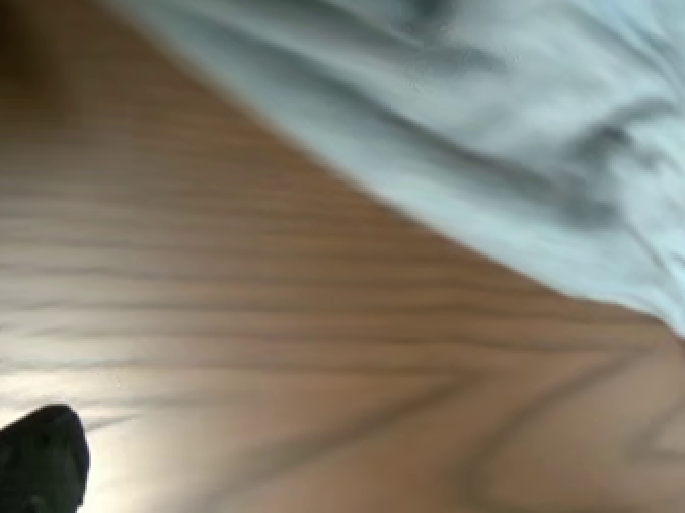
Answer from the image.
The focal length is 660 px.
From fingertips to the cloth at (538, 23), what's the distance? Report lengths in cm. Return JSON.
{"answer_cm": 14.9}
